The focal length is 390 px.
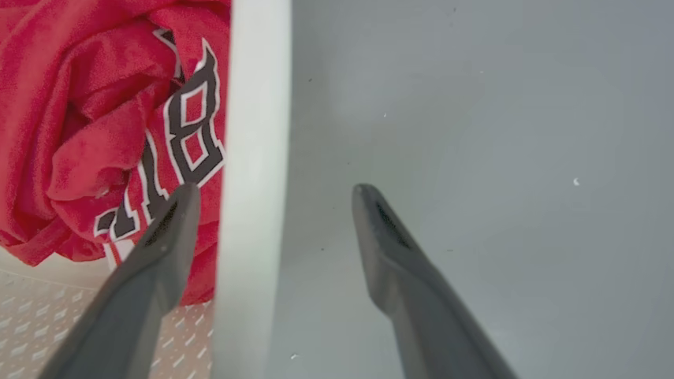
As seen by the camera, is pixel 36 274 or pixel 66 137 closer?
pixel 66 137

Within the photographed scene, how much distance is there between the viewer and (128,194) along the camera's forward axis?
0.560 feet

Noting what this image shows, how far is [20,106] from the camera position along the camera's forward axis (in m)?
0.147

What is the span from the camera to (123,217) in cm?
17.3

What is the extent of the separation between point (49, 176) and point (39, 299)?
11.6 centimetres

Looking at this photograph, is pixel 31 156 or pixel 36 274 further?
pixel 36 274

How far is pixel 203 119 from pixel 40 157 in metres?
0.076

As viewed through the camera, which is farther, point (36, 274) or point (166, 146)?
point (36, 274)

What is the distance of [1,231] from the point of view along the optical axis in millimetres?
166

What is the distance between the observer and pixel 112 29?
6.18 inches

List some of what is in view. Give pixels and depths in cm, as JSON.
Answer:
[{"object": "red garment", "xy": [81, 91], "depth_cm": 15.7}]

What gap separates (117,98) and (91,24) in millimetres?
33

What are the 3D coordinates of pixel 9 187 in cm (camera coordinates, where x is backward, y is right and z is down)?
(-15.3, -14.7, -0.1)

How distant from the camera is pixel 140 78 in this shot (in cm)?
16.6

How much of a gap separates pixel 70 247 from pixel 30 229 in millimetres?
27

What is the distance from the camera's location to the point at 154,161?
0.556ft

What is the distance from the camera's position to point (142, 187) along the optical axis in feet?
0.558

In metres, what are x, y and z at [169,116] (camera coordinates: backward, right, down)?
(-0.167, -0.076, -0.034)
